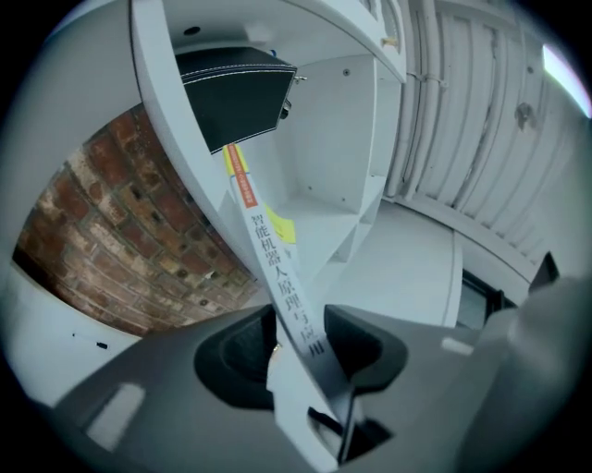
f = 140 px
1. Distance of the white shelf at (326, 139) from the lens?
30.8 cm
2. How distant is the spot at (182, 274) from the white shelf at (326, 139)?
57.2 cm
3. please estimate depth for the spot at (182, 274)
35.4 cm
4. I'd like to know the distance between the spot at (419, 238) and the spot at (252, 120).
144.7 cm
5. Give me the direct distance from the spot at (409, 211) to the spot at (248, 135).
167.2 cm
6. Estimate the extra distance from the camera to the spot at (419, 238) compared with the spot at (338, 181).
64.6 cm
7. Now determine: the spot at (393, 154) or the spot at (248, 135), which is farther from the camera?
The spot at (393, 154)
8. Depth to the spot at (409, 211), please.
126.0 cm
